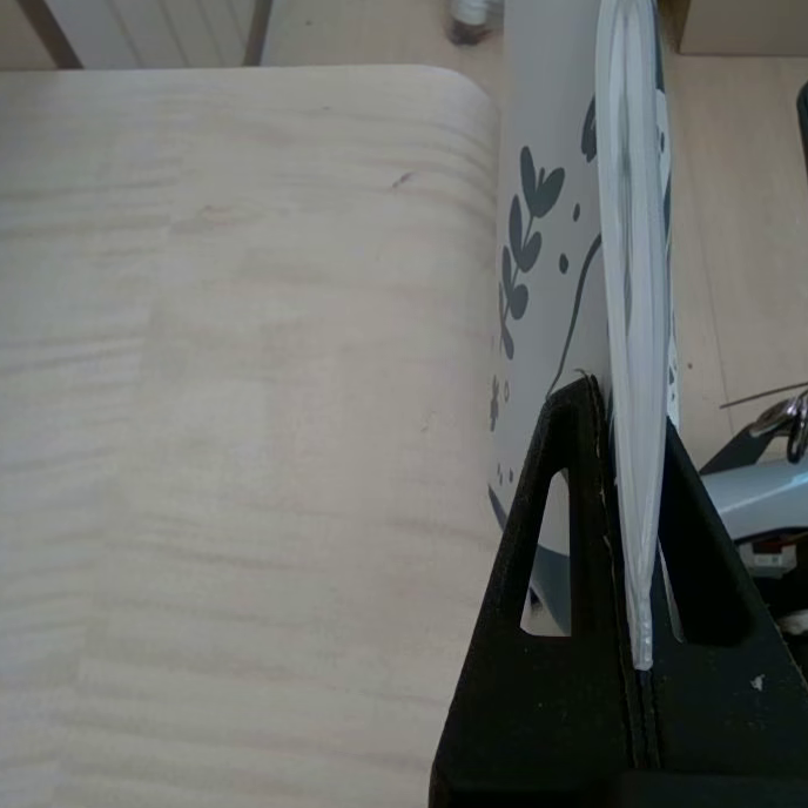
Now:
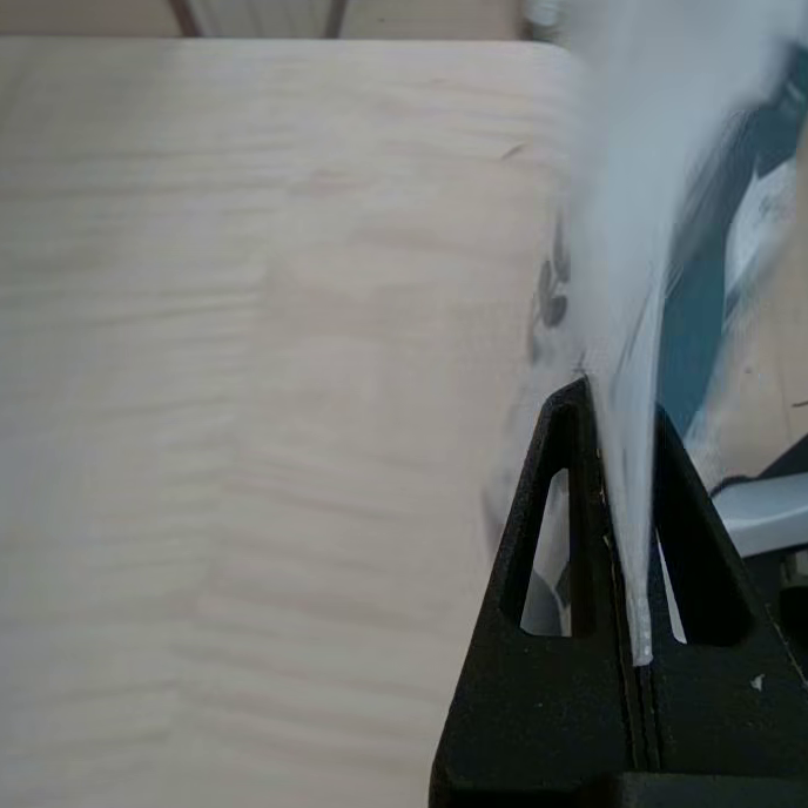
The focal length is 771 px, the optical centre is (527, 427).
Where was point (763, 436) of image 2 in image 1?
[706, 432]
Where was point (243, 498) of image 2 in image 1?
[126, 554]
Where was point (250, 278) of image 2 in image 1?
[132, 323]
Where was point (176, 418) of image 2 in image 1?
[55, 474]
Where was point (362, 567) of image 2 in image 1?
[250, 620]
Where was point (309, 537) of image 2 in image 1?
[195, 591]
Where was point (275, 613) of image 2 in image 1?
[160, 673]
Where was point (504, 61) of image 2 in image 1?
[392, 85]
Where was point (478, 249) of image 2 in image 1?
[367, 282]
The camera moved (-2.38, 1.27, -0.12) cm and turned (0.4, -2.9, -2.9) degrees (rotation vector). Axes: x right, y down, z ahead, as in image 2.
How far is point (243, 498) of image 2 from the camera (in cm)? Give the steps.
Match in image 1: (126, 554)
Lens distortion: small
With the camera's turn undone = (126, 554) rotated by (-0.4, 2.9, 2.9) degrees = (168, 537)
Shift in x = 168 - 243 = -75 px
Pixels from centre = 168 - 527 = -359 px
Depth = (focal length · move right - pixels from centre · move ahead) / shift = (771 · (-2.38) - (-359) · (-0.12)) / (-75) = (-1834.98 - 43.08) / (-75) = -1878.06 / (-75) = 25.0 cm
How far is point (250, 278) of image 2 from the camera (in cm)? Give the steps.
Match in image 1: (132, 323)
Lens distortion: small
With the camera's turn undone = (132, 323) rotated by (-0.4, 2.9, 2.9) degrees = (186, 313)
Shift in x = 186 - 250 = -64 px
Pixels from centre = 186 - 527 = -341 px
Depth = (focal length · move right - pixels from centre · move ahead) / shift = (771 · (-2.38) - (-341) · (-0.12)) / (-64) = (-1834.98 - 40.92) / (-64) = -1875.9 / (-64) = 29.3 cm
